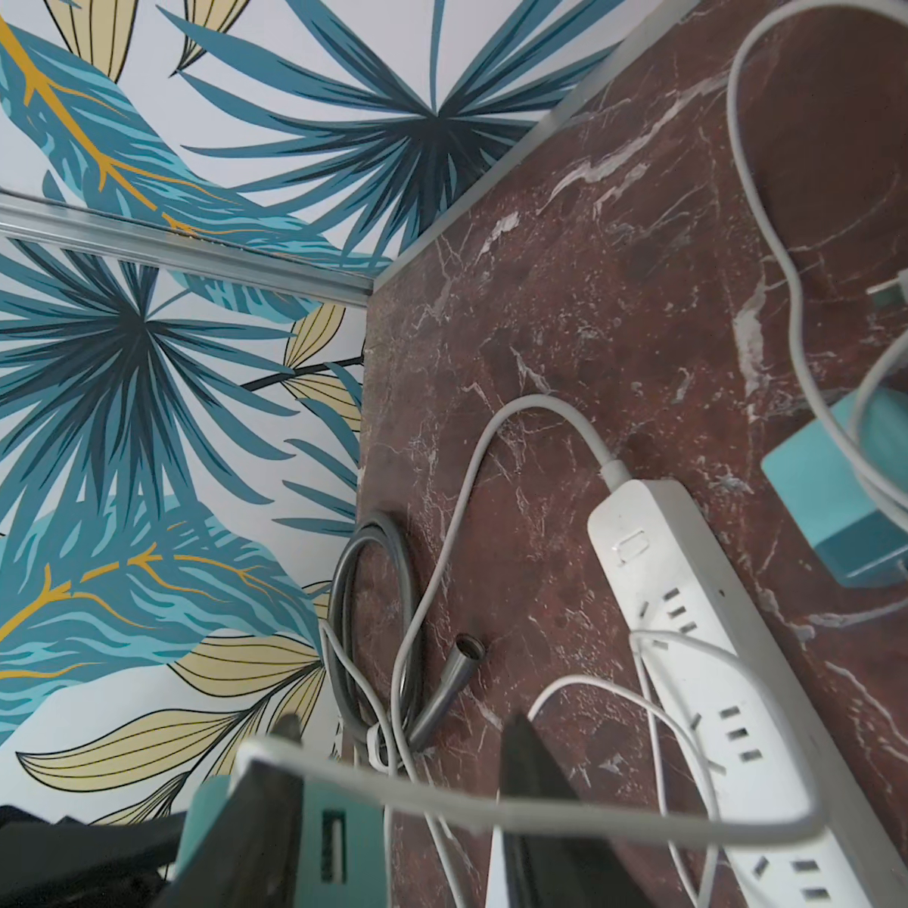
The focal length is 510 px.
Consider the teal charger seen at (866, 550). Is the white power strip seen at (679, 591) to its right or its left in the image? left
Would the fingertips end up beyond the white power strip seen at (679, 591) if the gripper moved forward exactly 2.1 in? True or false? false
